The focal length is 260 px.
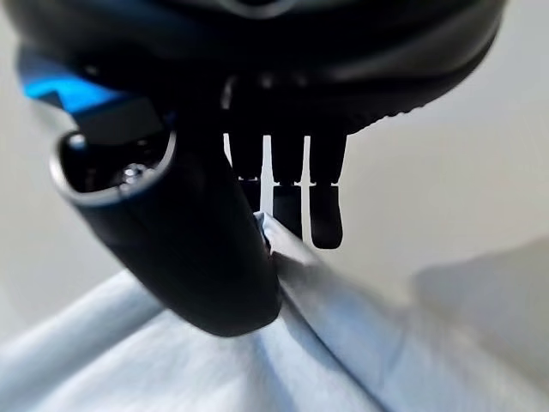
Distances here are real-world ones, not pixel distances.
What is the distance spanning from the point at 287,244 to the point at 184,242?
2.70 inches

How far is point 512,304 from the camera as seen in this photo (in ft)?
0.630

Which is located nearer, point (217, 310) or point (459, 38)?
point (459, 38)

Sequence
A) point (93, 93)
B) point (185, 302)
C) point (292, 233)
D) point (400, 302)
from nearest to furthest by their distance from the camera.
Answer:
point (93, 93), point (185, 302), point (292, 233), point (400, 302)

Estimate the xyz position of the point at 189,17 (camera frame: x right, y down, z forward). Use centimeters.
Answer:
(-1.5, -3.5, 4.6)

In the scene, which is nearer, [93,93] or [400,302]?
[93,93]

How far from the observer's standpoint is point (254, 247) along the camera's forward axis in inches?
3.09

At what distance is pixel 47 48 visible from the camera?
0.156 ft

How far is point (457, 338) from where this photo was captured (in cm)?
18.0

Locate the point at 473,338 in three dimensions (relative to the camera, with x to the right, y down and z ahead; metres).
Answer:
(0.147, 0.091, 0.191)

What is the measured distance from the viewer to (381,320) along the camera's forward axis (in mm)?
152

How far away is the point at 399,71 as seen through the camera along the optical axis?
0.061 metres

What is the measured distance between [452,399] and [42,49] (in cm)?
20.7

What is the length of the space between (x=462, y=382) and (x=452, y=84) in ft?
0.504

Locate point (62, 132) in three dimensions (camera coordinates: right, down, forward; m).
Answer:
(-0.359, -0.140, 0.439)

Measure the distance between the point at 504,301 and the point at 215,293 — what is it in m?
0.227

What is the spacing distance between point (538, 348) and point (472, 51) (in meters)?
0.225

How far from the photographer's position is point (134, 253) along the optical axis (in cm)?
6.5

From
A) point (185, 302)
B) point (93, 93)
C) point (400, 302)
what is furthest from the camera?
point (400, 302)

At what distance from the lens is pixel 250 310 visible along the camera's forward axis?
0.087 m

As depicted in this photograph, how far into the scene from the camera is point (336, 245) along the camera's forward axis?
0.134 m

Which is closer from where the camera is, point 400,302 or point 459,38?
point 459,38

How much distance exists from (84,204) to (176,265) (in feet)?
0.082
